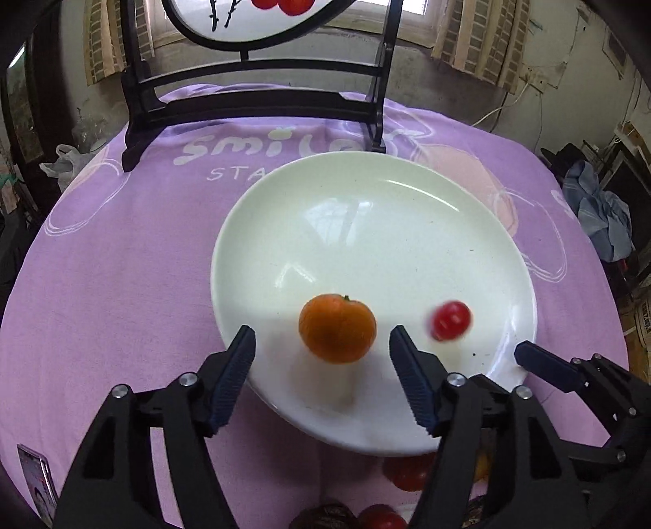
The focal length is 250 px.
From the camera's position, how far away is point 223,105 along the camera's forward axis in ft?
0.89

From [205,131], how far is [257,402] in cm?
34.2

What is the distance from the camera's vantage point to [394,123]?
0.34 m

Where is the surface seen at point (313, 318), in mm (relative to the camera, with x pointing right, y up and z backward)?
(-4, -27, -133)

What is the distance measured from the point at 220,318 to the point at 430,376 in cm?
10.7

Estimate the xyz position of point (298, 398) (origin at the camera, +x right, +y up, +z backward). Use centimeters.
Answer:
(-1.2, -7.0, -12.1)

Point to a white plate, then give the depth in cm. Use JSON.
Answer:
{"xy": [407, 228], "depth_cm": 21.8}

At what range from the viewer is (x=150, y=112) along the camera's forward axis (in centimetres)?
25.8

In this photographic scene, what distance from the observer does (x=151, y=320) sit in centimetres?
15.3

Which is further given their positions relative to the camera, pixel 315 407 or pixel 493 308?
pixel 493 308

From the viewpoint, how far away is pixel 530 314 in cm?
14.7

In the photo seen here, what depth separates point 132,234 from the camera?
0.624 feet

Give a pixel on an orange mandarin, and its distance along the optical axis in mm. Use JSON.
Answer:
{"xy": [337, 328], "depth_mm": 128}

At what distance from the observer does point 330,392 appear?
13.5 cm

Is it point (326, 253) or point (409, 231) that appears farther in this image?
point (409, 231)

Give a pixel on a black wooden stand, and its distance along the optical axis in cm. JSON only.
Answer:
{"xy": [252, 106], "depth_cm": 27.4}

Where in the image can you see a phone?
(37,488)

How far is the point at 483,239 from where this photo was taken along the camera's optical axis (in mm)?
209

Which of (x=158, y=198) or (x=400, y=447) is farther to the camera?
(x=158, y=198)

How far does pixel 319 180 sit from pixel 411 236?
9.9cm

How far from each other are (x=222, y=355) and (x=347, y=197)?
7.18 inches
